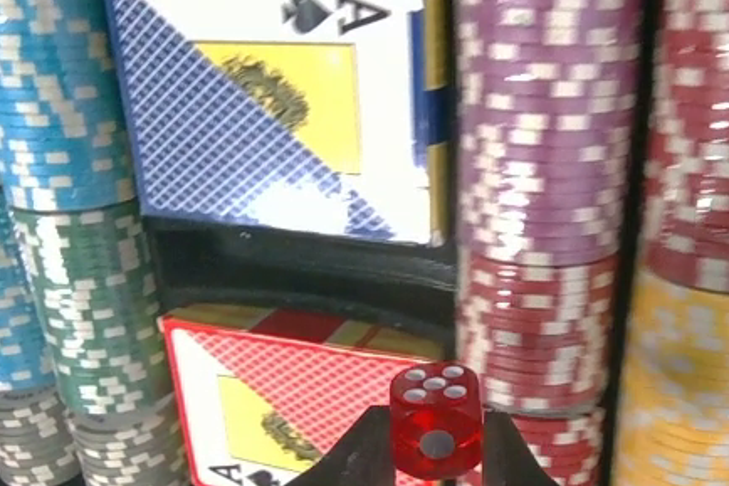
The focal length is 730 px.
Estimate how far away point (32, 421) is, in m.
0.256
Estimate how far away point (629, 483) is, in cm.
18.6
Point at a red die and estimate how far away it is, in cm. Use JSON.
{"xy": [435, 404], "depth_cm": 14.0}
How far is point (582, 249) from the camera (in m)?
0.164
